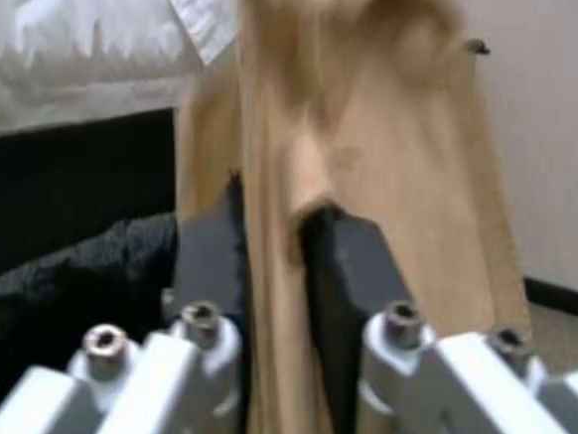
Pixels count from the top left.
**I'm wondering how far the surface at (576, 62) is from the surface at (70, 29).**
They're about 108.3 cm apart.

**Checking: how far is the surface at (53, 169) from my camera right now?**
66.2 cm from the camera.

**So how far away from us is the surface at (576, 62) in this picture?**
About 116.0 cm from the camera.

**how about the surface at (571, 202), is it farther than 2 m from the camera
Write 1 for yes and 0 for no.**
0

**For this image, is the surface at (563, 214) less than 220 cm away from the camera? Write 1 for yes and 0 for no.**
1

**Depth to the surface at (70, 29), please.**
The surface at (70, 29) sits about 60.2 cm away.

